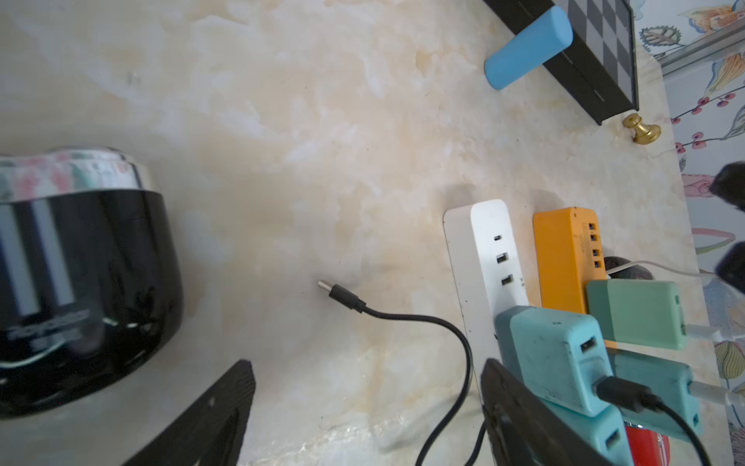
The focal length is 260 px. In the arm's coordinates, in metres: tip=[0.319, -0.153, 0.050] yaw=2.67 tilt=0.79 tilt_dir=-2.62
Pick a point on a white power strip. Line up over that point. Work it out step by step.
White power strip: pixel (485, 261)
Spot straight below the gripper: (326, 345)
Gap right in the image ~ 0.095 m
Gap up in the image ~ 0.041 m
Image right, in the arm's axes = (cos(yaw), sin(yaw)) = (cos(2.67), sin(2.67)) = (-0.891, 0.454)
Image up, in the arm's axes = (-sin(yaw), cos(yaw)) = (-0.454, -0.891)
Move = gap right * image right + gap up * image up = 0.095 * (-0.891, 0.454) + 0.041 * (-0.454, -0.891) = (-0.103, 0.007) m
Goal = tip + move = (0.319, -0.153) + (-0.103, 0.007) = (0.216, -0.146) m
Length of the move = sqrt((-0.103)**2 + 0.007**2) = 0.103 m
Lined up to begin with (within 0.02 m)? 0.103 >= 0.02, so no
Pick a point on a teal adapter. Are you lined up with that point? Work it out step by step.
Teal adapter: pixel (552, 346)
Spot straight below the gripper: (326, 345)
Gap right in the image ~ 0.097 m
Gap up in the image ~ 0.000 m
Image right, in the arm's axes = (cos(yaw), sin(yaw)) = (cos(2.67), sin(2.67)) = (-0.891, 0.454)
Image up, in the arm's axes = (-sin(yaw), cos(yaw)) = (-0.454, -0.891)
Move = gap right * image right + gap up * image up = 0.097 * (-0.891, 0.454) + 0.000 * (-0.454, -0.891) = (-0.086, 0.044) m
Goal = tip + move = (0.319, -0.153) + (-0.086, 0.044) = (0.233, -0.109) m
Length of the move = sqrt((-0.086)**2 + 0.044**2) = 0.097 m
Lined up (within 0.02 m)? 0.097 >= 0.02, so no
